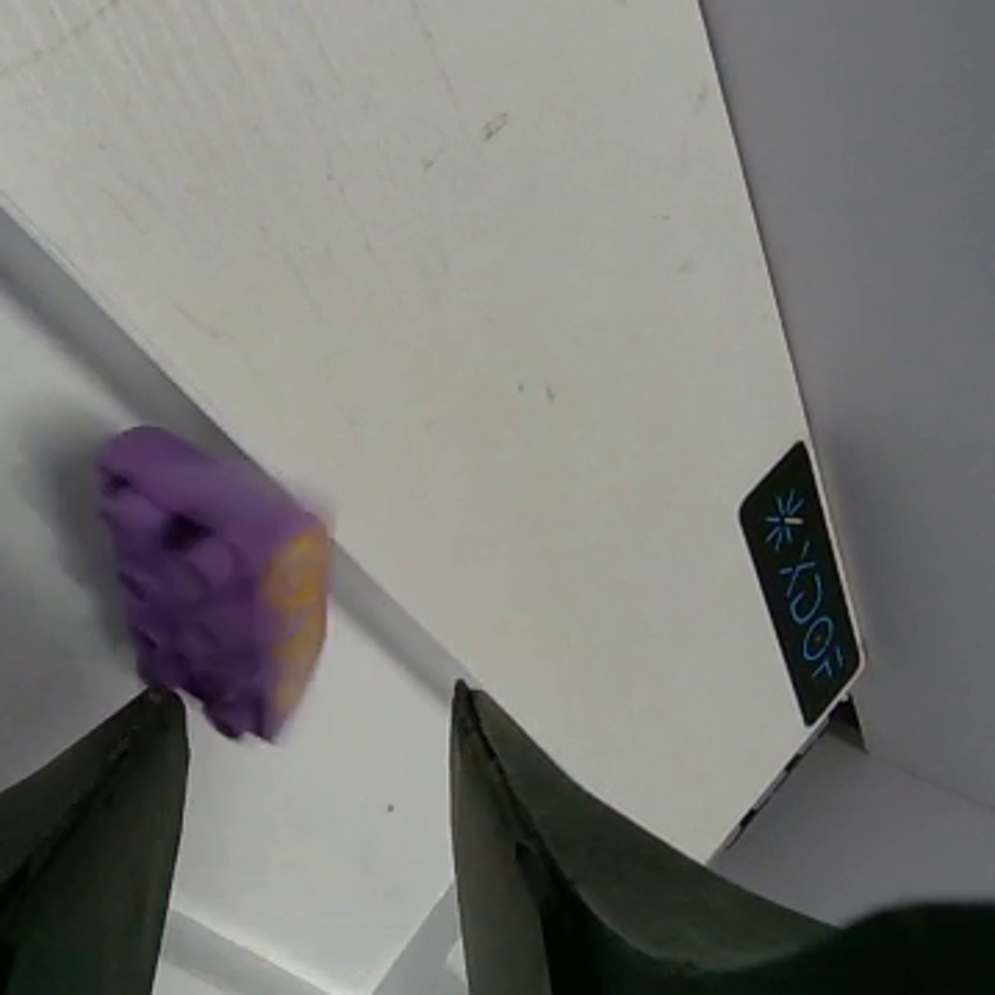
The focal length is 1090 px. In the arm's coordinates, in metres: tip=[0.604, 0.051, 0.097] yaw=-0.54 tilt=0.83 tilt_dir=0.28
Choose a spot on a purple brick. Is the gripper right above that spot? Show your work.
Purple brick: pixel (223, 558)
Going straight down, the gripper lands at: (167, 617)
Offset right in the image ≈ 0.003 m
Offset up in the image ≈ 0.014 m
Image right, in the arm's axes = (cos(yaw), sin(yaw)) = (cos(-0.54), sin(-0.54)) = (0.858, -0.514)
Image up, in the arm's axes = (-sin(yaw), cos(yaw)) = (0.514, 0.858)
Move = offset right × image right + offset up × image up = 0.003 × (0.858, -0.514) + 0.014 × (0.514, 0.858) = (0.010, 0.010) m
Goal = tip + move = (0.604, 0.051) + (0.010, 0.010) = (0.614, 0.061) m
Distance to move = √(0.010² + 0.010²) = 0.014 m
Lined up (within 0.02 m)? 0.014 < 0.02, so yes
